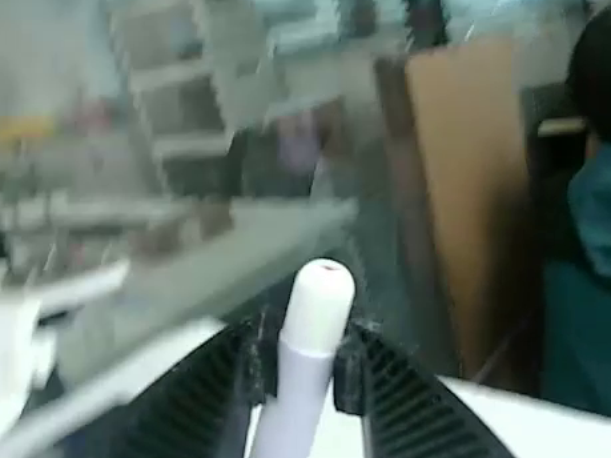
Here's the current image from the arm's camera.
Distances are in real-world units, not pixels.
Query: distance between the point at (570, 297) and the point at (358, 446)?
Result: 50 cm.
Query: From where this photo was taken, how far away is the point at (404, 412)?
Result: 10 cm.
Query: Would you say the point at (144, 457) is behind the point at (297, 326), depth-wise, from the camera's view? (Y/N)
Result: N.
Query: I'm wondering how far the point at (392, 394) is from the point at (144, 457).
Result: 4 cm.
